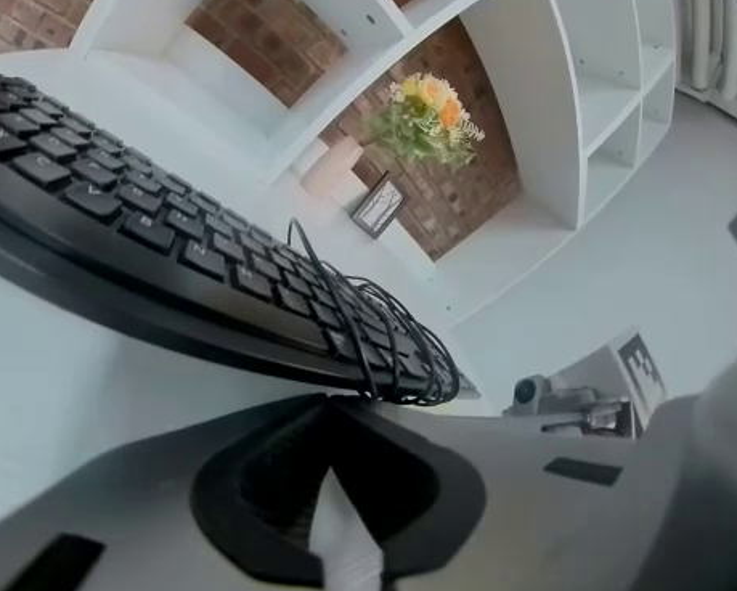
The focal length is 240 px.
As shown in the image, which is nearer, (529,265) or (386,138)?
(386,138)

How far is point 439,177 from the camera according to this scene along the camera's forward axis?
69.6cm

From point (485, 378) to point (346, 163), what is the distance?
2.227ft

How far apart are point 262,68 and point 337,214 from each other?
13.82 inches

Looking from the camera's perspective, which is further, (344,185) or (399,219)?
(399,219)

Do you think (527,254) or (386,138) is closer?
(386,138)

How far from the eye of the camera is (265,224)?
0.210m

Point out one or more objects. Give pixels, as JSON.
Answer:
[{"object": "coiled black cable", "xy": [382, 331]}]

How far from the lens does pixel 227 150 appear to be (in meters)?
0.215

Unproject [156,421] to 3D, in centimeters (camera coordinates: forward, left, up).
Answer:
(6.7, 7.7, -5.1)

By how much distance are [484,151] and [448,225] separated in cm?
28.7

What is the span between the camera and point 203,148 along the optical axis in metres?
0.178

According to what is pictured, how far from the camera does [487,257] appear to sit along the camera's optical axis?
0.766 metres

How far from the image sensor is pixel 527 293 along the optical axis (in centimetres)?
67.9

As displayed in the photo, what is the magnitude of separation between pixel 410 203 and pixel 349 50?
18.92 inches

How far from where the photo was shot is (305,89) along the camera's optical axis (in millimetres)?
397

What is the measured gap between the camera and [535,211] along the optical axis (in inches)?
27.79

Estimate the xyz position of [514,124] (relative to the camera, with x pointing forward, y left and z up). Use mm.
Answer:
(510, -400, 430)
